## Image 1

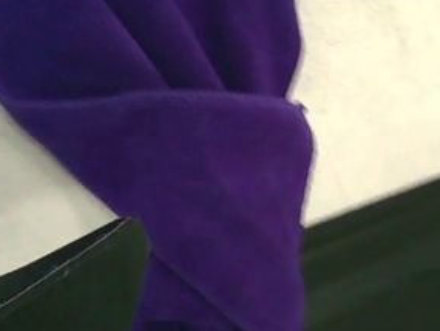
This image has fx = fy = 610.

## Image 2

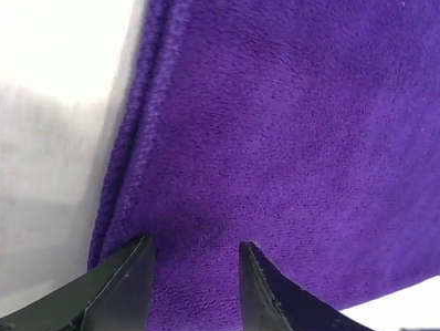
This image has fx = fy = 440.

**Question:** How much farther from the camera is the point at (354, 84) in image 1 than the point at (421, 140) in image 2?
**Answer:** 11.6 centimeters

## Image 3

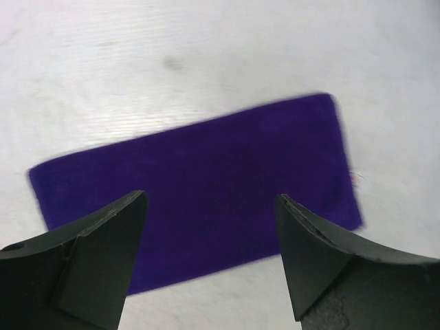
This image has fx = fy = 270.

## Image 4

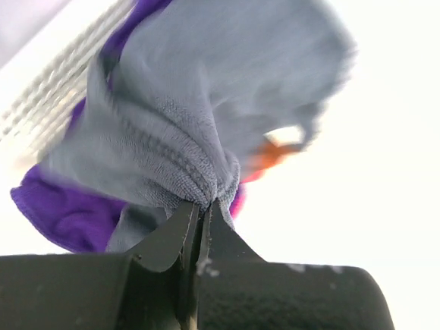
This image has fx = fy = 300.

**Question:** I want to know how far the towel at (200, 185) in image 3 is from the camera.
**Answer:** 26.5 centimeters

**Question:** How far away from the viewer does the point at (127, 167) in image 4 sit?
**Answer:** 15.8 centimeters

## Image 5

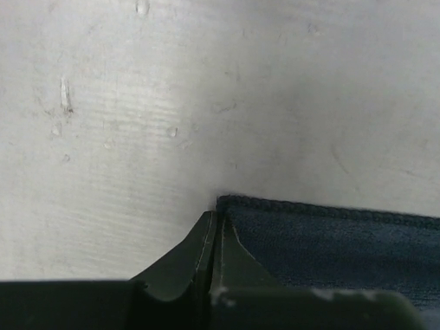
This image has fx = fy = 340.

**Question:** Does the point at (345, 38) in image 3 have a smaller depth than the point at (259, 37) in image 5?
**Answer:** Nope

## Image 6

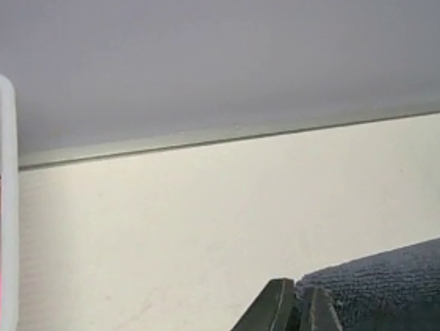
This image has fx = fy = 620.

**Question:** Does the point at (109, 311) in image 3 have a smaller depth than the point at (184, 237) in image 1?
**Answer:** Yep

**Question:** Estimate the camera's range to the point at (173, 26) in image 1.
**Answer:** 25.9 centimeters

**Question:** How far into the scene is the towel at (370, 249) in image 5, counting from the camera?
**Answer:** 15.0 centimeters

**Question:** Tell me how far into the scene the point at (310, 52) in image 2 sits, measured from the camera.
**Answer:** 14.7 centimeters

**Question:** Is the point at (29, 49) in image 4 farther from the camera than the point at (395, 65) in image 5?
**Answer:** Yep

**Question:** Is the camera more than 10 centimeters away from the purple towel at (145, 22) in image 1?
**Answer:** Yep

